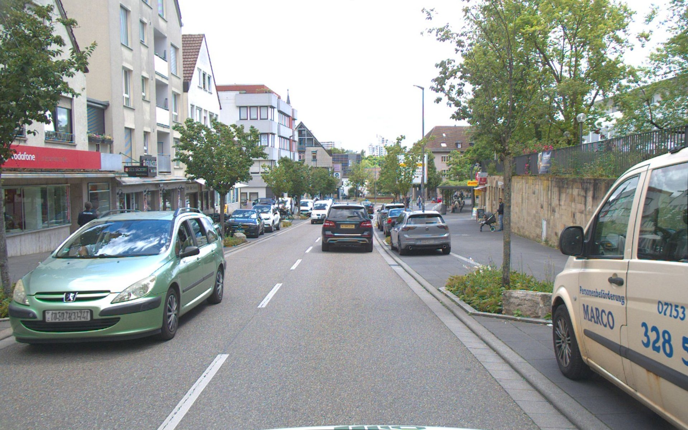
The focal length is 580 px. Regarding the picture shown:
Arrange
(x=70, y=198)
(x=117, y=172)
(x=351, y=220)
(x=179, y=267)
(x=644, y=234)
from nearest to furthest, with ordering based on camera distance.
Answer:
1. (x=644, y=234)
2. (x=179, y=267)
3. (x=351, y=220)
4. (x=70, y=198)
5. (x=117, y=172)

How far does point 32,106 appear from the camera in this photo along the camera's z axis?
9.43 metres

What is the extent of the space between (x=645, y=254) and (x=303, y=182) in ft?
177

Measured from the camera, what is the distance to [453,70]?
11295 millimetres

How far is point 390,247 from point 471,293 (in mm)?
14147

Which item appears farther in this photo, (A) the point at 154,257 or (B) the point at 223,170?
(B) the point at 223,170

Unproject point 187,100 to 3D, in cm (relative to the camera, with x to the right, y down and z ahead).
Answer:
(-1064, -695, 3796)

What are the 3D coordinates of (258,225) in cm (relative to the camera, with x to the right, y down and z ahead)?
(-486, 71, 3090)

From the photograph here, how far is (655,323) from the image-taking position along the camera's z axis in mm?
3566

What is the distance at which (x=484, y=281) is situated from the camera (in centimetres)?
991

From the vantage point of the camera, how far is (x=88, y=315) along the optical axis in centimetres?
659

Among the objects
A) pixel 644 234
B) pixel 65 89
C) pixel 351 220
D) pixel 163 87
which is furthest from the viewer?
pixel 163 87

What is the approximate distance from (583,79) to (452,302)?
2773 cm

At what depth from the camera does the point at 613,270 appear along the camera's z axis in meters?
4.49

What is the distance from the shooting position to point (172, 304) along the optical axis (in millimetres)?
7042

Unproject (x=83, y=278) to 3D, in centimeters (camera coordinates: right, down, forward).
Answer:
(-316, 76, 686)

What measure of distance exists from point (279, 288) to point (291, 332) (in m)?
4.05

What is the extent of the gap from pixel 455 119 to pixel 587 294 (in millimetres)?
6412

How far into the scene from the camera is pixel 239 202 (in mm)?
69765

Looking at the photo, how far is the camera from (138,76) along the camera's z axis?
29365 millimetres

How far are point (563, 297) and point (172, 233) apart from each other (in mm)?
5713

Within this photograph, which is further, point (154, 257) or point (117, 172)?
point (117, 172)

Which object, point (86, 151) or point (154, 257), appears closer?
point (154, 257)
